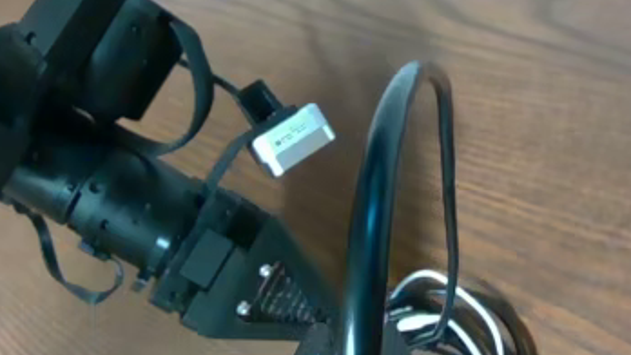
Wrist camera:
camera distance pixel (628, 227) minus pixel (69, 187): 6.1 cm
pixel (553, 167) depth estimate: 37.5 cm
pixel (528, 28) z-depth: 42.9 cm
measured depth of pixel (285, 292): 29.1 cm
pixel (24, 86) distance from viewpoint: 25.8 cm
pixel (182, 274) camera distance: 27.5 cm
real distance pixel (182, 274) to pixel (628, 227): 25.5 cm
